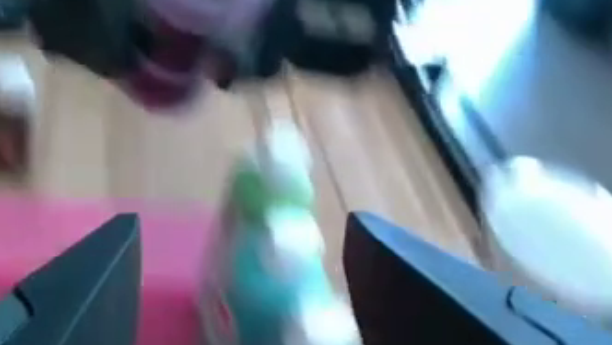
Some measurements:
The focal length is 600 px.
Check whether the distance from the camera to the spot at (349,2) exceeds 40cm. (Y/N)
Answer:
N
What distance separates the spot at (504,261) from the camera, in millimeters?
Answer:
351mm, roughly.
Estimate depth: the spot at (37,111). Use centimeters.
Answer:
53.7cm, roughly.
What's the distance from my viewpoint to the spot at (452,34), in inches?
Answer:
That's 118.7in.
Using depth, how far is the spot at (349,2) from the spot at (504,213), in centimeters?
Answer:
approx 17.3cm
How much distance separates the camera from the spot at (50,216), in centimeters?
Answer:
The camera is 38.0cm from the spot at (50,216).
